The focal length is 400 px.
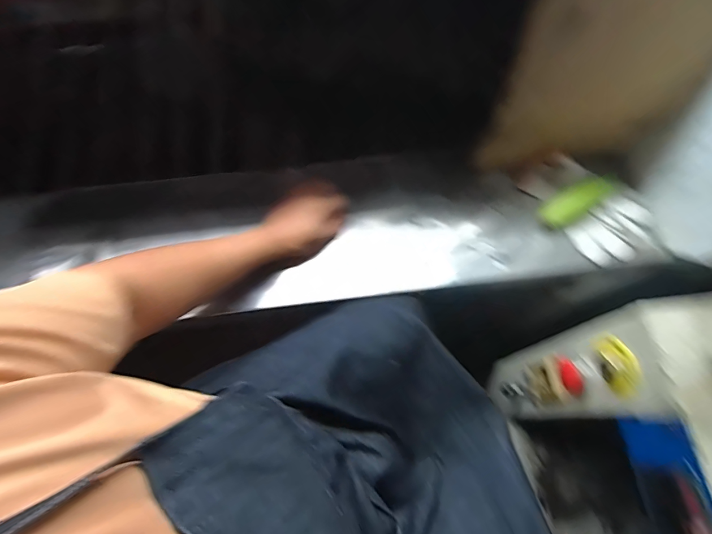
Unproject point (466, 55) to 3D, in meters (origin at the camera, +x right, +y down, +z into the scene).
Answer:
(0.241, -0.460, 0.875)

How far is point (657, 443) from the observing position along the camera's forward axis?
39.0 cm

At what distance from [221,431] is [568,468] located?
26.40 inches

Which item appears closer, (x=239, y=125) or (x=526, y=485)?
(x=526, y=485)

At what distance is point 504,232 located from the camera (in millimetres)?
599

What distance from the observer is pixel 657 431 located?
15.32 inches

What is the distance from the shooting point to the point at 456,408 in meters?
0.53

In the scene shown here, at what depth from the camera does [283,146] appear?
880mm

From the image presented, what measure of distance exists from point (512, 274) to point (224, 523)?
0.48m

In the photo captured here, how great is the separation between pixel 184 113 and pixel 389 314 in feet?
1.68

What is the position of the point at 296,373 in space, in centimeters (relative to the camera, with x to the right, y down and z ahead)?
(-7.1, 12.8, 48.4)

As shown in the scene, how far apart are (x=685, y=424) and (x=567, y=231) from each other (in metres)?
0.32

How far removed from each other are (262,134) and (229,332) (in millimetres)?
461

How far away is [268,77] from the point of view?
76.0cm

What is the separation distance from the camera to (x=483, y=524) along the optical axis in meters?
0.46

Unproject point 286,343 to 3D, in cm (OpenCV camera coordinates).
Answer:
(-9.2, 10.1, 53.1)

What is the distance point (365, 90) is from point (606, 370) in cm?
71.0

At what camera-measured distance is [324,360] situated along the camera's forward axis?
1.604 ft

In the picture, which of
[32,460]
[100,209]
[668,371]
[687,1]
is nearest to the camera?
[32,460]

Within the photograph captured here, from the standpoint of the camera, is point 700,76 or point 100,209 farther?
point 100,209

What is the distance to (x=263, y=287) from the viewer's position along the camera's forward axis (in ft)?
1.87

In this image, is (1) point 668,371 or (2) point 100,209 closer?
(1) point 668,371

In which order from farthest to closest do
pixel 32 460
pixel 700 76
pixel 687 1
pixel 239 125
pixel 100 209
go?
pixel 239 125, pixel 100 209, pixel 700 76, pixel 687 1, pixel 32 460
